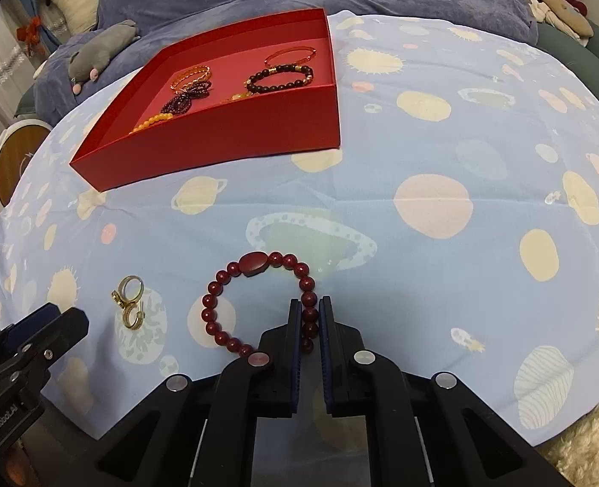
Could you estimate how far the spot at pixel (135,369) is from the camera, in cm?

12.6 cm

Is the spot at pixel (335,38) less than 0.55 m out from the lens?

Yes

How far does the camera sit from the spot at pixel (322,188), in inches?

6.2 in

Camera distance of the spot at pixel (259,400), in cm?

6.3 cm

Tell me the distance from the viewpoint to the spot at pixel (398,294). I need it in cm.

12.1 cm

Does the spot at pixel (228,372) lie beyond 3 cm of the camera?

Yes

